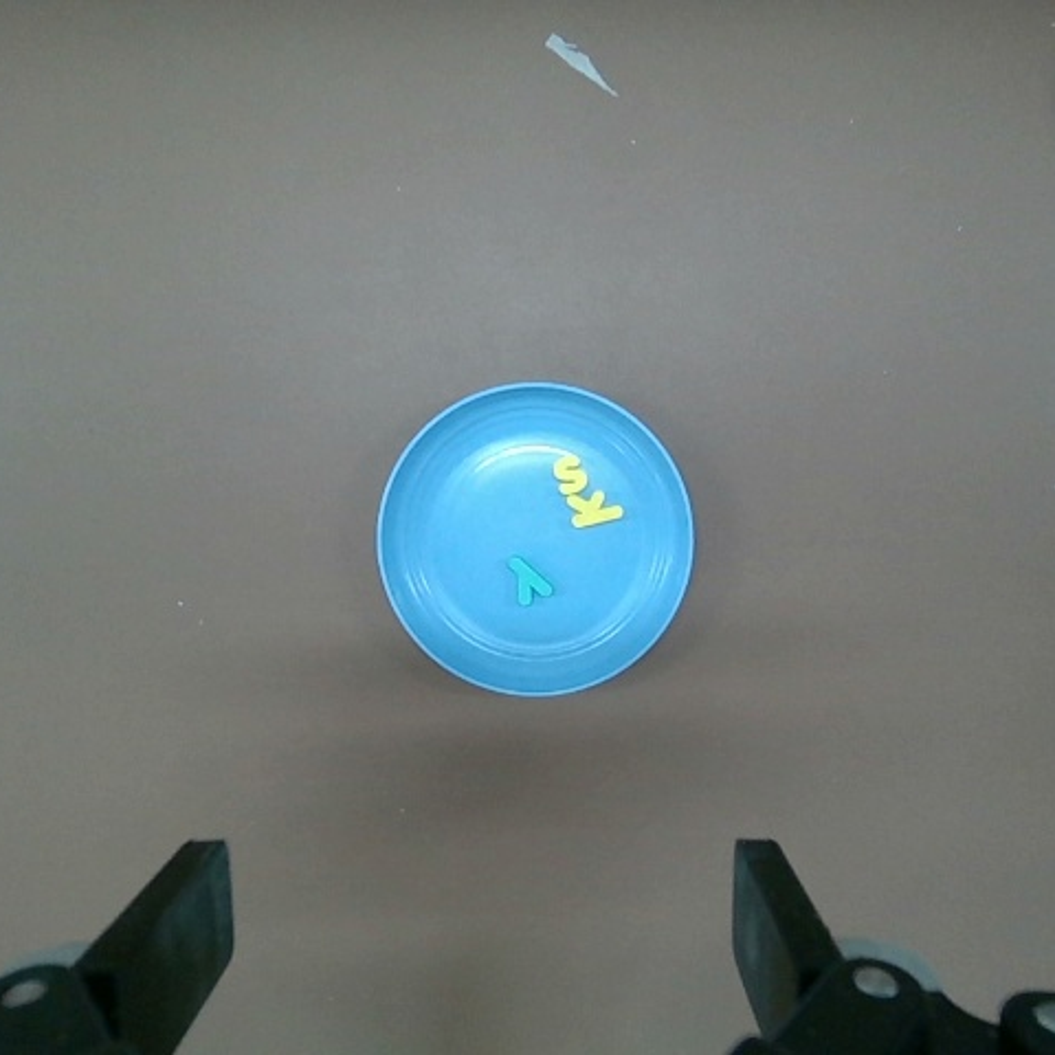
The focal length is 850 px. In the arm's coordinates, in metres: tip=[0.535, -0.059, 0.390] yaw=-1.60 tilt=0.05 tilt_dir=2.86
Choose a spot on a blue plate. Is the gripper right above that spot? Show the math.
Blue plate: at (535, 532)
Spot straight below the gripper: (530, 554)
Offset right in the image ≈ 0.004 m
Offset up in the image ≈ 0.014 m
Image right, in the arm's axes = (cos(yaw), sin(yaw)) = (cos(-1.60), sin(-1.60)) = (-0.029, -1.000)
Image up, in the arm's axes = (-sin(yaw), cos(yaw)) = (1.000, -0.029)
Move = offset right · image right + offset up · image up = 0.004 · (-0.029, -1.000) + 0.014 · (1.000, -0.029) = (0.014, -0.004) m
Goal = tip + move = (0.535, -0.059) + (0.014, -0.004) = (0.549, -0.063) m
Length of the move = √(0.014² + (-0.004)²) = 0.015 m
Lined up (within 0.02 m)? 0.015 < 0.02, so yes
